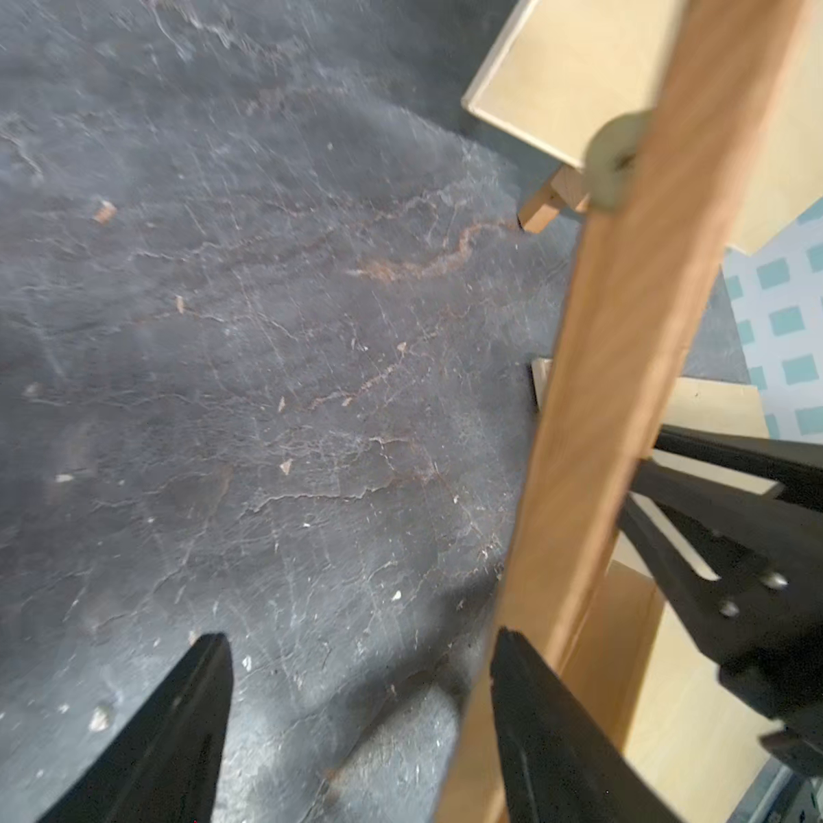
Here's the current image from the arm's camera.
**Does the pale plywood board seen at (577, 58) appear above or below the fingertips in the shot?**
Above

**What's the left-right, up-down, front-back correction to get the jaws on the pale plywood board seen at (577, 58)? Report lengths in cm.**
Right: 10.6 centimetres / up: 12.5 centimetres / forward: 20.4 centimetres

